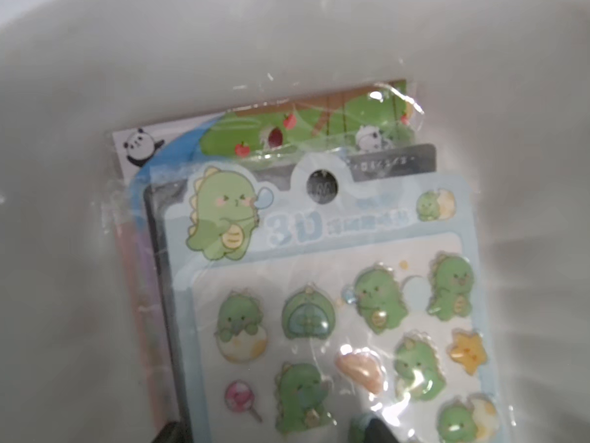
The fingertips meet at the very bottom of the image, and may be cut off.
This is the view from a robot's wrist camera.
* **the dinosaur sticker sheet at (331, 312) depth value:** 8.6 cm
* **in-plane offset from the gripper axis to the dinosaur sticker sheet:** right by 1.5 cm / up by 3.5 cm
